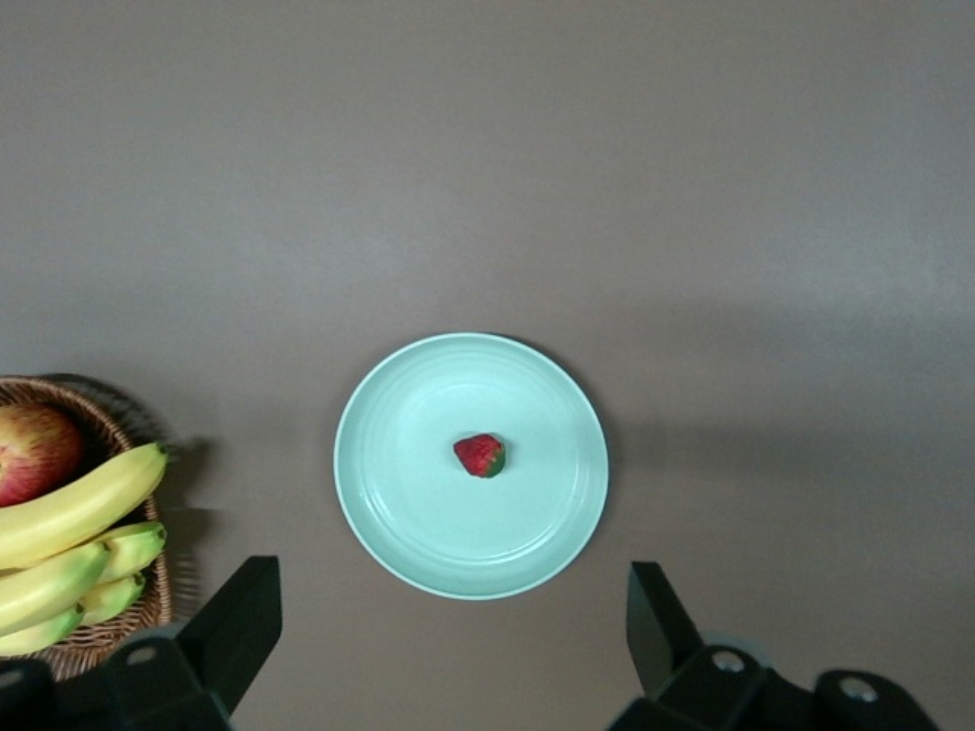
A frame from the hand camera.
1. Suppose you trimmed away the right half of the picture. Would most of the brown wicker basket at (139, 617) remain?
yes
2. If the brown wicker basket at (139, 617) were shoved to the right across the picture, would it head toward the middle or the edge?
the middle
